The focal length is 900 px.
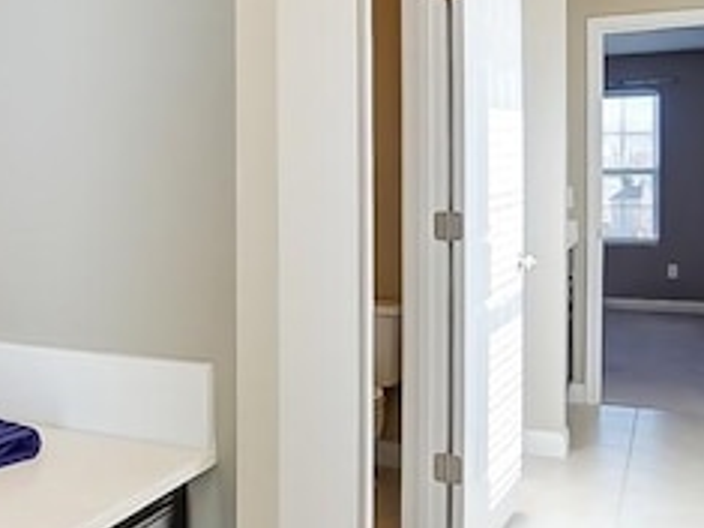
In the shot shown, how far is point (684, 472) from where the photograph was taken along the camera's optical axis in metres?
4.19

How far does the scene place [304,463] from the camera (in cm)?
183

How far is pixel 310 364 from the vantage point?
72.6 inches

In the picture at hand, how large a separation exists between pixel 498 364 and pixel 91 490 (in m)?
2.32

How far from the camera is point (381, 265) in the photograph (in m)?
4.01

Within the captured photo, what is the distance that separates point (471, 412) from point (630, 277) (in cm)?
679

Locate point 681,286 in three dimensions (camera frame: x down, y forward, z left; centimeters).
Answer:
(17, 922, -297)

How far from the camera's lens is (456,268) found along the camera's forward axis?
9.38ft

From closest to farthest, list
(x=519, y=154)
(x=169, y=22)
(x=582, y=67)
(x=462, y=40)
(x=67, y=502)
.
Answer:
1. (x=67, y=502)
2. (x=169, y=22)
3. (x=462, y=40)
4. (x=519, y=154)
5. (x=582, y=67)

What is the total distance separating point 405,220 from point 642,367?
4070mm

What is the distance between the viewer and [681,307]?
9194mm

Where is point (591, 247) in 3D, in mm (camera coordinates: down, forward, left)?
(-110, 5306, -1265)

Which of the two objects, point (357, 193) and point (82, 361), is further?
point (357, 193)

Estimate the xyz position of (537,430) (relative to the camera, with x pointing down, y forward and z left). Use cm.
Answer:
(73, 437, -79)

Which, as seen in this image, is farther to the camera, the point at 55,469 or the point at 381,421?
the point at 381,421

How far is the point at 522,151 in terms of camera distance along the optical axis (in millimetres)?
3900

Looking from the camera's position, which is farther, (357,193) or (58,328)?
(357,193)

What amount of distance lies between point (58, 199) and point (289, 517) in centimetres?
77

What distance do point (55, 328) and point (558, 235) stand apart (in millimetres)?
3257

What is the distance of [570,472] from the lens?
413 centimetres

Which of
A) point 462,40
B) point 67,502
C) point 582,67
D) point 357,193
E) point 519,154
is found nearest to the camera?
point 67,502

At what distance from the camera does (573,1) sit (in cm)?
526

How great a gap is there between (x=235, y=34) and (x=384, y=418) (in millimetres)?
2930
